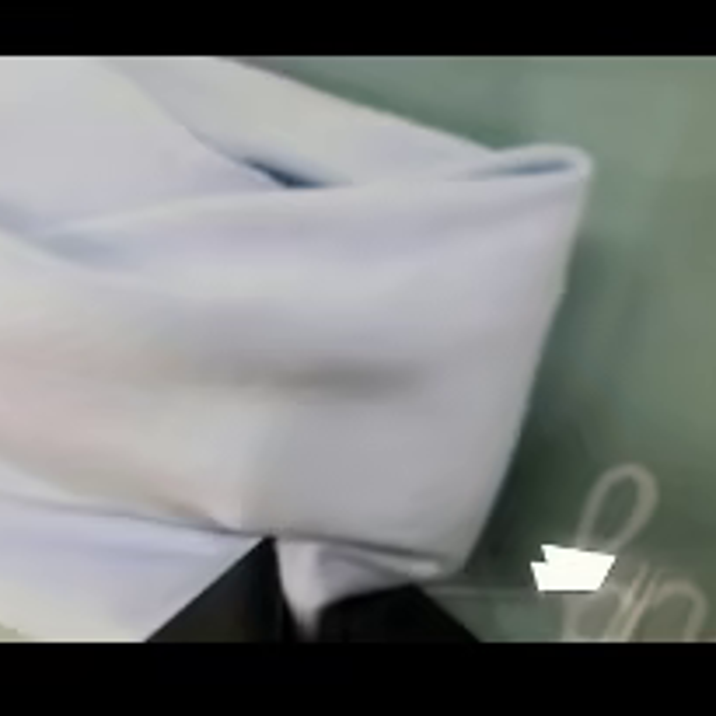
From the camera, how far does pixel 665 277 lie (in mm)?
104

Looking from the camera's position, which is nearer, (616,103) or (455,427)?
(616,103)

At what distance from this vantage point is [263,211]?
124mm

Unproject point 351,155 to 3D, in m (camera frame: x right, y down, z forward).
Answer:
(-0.001, -0.030, 0.119)

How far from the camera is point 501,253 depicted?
113 millimetres

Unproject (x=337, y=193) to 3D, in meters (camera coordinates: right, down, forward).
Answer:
(-0.003, -0.024, 0.120)

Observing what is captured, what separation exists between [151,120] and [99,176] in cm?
1.5

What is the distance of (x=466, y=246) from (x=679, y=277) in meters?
0.028

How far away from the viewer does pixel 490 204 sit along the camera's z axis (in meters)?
0.111

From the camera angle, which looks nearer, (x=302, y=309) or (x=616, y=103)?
(x=616, y=103)

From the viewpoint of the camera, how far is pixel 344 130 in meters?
0.117

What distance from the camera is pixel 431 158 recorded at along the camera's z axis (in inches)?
4.50

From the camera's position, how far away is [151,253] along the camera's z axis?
0.132 meters

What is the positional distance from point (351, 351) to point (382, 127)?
1.33 inches

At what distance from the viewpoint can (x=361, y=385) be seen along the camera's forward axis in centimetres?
12.9

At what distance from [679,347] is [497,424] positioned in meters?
0.029

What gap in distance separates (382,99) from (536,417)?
5.2cm

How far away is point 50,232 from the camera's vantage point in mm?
137

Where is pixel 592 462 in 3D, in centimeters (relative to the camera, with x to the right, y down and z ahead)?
(3.6, 1.6, 12.5)

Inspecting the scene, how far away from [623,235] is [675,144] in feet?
0.043
